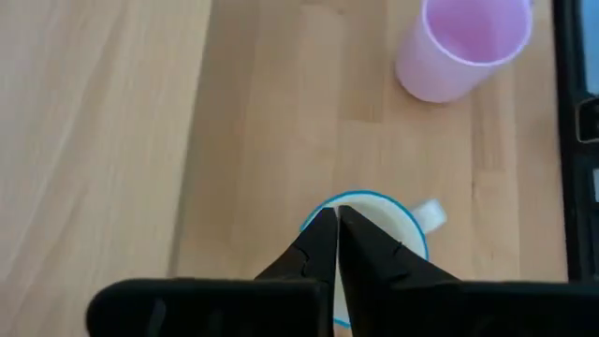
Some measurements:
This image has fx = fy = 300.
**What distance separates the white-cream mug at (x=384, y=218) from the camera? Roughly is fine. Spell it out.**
Eight inches.

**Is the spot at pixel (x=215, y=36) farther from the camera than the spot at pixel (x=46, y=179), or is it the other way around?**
The spot at pixel (x=215, y=36).

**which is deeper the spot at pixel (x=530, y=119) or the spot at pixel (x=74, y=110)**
The spot at pixel (x=530, y=119).

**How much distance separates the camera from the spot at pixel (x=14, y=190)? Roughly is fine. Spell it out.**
Six inches.

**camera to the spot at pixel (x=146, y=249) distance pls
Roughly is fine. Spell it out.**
Six inches.

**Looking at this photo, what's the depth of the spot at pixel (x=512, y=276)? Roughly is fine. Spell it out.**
Twelve inches.

